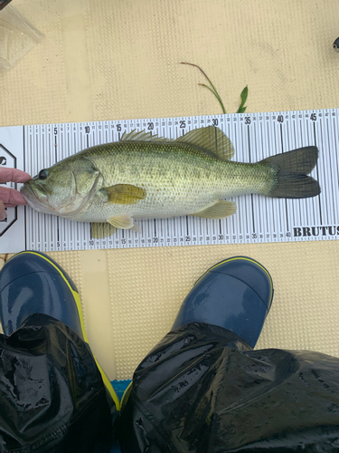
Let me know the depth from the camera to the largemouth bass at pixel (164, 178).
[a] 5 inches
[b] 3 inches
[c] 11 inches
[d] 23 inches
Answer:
[d] 23 inches
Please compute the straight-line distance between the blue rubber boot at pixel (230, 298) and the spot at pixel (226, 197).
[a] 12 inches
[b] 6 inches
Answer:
[b] 6 inches
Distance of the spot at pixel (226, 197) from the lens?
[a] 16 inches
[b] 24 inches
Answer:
[b] 24 inches
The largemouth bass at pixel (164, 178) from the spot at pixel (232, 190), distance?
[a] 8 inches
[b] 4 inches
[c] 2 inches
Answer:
[b] 4 inches
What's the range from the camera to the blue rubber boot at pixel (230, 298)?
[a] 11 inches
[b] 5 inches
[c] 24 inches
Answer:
[c] 24 inches
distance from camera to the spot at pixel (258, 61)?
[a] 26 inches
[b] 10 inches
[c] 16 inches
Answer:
[a] 26 inches
